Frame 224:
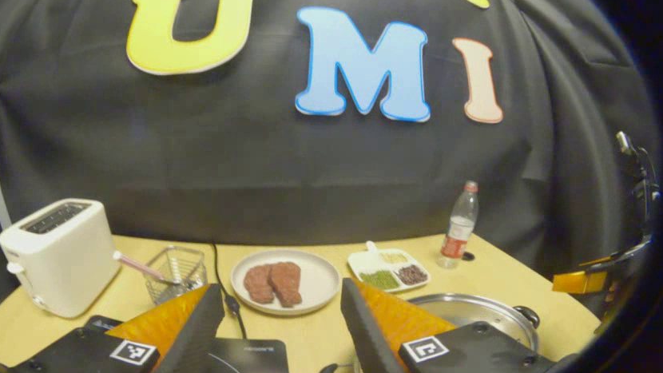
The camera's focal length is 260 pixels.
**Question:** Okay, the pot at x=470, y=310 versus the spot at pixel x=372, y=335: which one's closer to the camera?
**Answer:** The spot at pixel x=372, y=335

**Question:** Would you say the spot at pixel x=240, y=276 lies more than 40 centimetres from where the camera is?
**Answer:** Yep

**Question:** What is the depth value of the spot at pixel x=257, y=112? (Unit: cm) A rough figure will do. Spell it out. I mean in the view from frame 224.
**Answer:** Fifty-three centimetres

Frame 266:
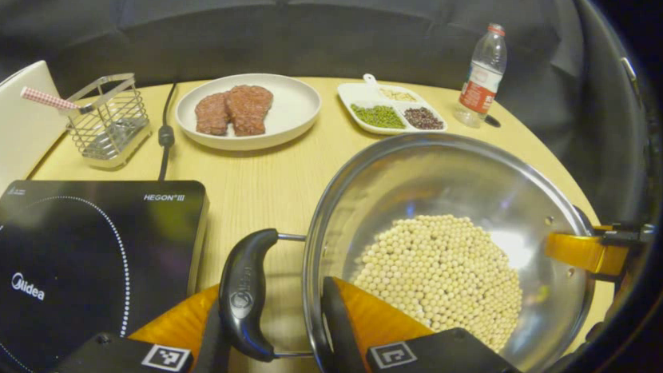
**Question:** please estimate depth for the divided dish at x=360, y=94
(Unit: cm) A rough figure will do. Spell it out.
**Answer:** Forty-two centimetres

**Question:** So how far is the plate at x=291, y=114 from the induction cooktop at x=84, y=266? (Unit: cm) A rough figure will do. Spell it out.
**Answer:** Thirty-five centimetres

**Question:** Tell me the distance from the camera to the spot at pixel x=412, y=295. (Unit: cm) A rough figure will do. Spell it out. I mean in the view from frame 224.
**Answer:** Forty-seven centimetres

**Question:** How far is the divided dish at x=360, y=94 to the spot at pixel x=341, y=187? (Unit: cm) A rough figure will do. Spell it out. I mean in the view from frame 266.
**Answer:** Thirty-one centimetres

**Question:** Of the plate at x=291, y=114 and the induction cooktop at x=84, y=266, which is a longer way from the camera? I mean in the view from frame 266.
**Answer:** The plate

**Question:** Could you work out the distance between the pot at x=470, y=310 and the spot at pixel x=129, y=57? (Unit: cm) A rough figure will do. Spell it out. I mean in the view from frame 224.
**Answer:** Ninety-four centimetres

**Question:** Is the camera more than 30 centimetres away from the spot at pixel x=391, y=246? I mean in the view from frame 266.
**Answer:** Nope

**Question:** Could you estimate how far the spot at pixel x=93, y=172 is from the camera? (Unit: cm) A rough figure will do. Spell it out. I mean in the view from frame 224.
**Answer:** Forty-four centimetres

